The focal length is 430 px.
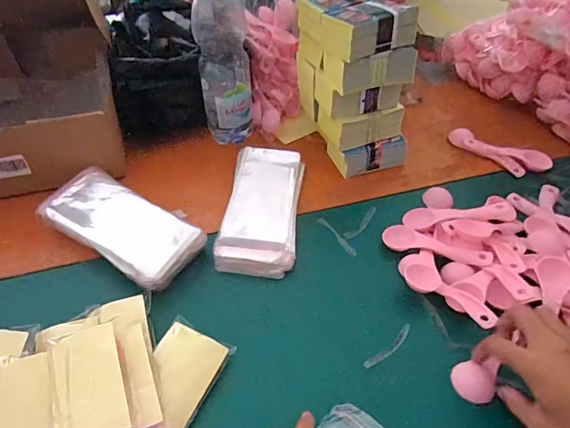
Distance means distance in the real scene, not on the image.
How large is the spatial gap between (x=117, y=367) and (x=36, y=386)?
2.73 inches

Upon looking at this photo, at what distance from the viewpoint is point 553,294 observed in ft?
1.435

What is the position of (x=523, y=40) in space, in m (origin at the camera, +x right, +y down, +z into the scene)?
(0.344, -0.250, 0.637)

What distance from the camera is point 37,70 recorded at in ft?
2.176

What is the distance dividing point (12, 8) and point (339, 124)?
1.694 ft

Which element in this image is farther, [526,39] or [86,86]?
[86,86]

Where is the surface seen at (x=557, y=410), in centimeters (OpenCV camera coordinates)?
(19.7, 14.2, 32.1)

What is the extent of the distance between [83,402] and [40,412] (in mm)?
36

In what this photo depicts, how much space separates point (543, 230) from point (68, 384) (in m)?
0.518

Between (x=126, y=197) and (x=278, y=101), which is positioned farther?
(x=278, y=101)

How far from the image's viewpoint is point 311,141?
63.5 centimetres

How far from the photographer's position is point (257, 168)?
1.830 ft

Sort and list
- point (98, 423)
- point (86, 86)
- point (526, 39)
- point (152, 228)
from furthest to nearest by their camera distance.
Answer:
point (86, 86) > point (526, 39) > point (152, 228) > point (98, 423)

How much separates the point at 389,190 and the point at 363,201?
42mm

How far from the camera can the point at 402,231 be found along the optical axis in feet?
1.656

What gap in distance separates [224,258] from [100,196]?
0.167 metres

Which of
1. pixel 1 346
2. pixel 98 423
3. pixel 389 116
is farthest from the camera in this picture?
pixel 389 116

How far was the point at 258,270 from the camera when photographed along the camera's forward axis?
0.469 metres

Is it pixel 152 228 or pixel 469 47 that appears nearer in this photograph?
pixel 152 228

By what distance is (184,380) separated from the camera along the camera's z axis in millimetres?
371

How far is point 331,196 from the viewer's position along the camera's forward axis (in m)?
0.560

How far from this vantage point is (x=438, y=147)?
0.638 metres

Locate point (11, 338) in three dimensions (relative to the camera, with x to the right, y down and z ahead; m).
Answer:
(-0.247, 0.112, 0.373)
